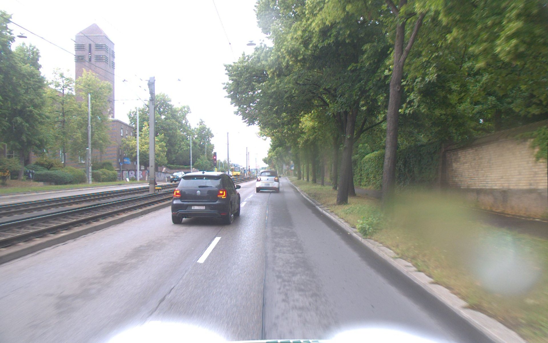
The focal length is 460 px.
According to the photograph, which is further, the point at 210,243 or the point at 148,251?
the point at 210,243

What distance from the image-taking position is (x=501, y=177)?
624 inches

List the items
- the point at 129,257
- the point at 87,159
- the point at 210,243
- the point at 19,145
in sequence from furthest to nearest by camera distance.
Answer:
the point at 87,159 > the point at 19,145 > the point at 210,243 > the point at 129,257

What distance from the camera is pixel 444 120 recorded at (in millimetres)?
18548

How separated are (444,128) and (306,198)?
9374 millimetres

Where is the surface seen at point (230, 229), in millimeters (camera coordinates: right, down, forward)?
(-1233, 1488, 11822)

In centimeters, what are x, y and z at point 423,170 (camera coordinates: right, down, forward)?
(733, 7, 2336)

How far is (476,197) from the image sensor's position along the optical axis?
1751cm

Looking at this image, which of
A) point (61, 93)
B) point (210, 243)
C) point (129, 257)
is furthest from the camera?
point (61, 93)

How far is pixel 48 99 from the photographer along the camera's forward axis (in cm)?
5370

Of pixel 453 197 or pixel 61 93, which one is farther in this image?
pixel 61 93

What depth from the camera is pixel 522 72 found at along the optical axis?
1345 cm

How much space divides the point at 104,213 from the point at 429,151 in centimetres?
1492

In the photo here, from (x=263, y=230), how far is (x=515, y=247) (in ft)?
19.8

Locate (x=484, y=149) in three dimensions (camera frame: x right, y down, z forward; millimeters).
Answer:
(7636, -673, 17065)

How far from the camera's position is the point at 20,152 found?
4444 cm

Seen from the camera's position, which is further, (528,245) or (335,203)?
(335,203)

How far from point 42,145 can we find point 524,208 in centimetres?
4417

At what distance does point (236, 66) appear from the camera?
68.3 feet

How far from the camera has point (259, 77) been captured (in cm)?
2226

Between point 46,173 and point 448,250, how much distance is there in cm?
5095

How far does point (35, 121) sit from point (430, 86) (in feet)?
133

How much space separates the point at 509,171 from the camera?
602 inches
